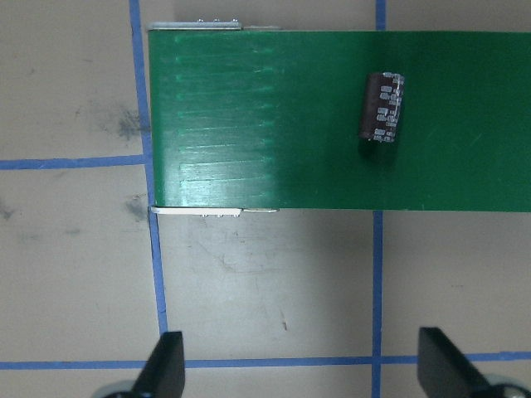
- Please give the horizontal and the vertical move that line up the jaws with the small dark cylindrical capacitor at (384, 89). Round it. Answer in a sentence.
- The planar move that aligns the end effector with the small dark cylindrical capacitor at (384, 89) is 8 cm right and 13 cm up.
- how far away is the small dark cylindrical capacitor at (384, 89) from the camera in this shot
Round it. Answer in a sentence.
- From where the picture was taken, the small dark cylindrical capacitor at (384, 89) is about 31 cm away.
